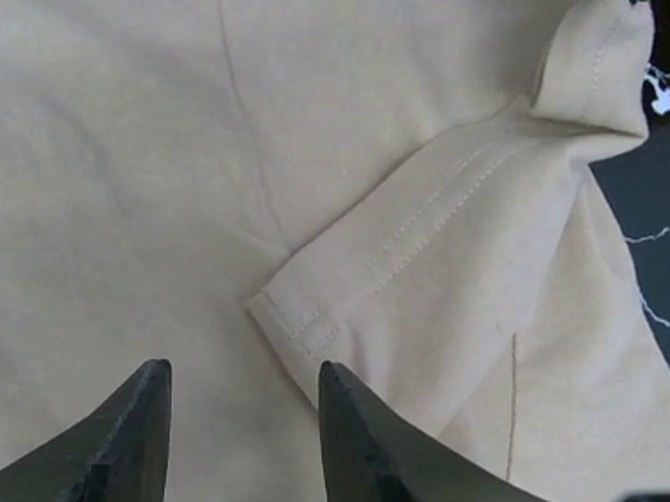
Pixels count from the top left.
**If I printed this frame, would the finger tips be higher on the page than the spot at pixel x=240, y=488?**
yes

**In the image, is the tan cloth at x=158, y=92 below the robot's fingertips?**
no

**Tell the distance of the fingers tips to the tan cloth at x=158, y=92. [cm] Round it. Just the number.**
8

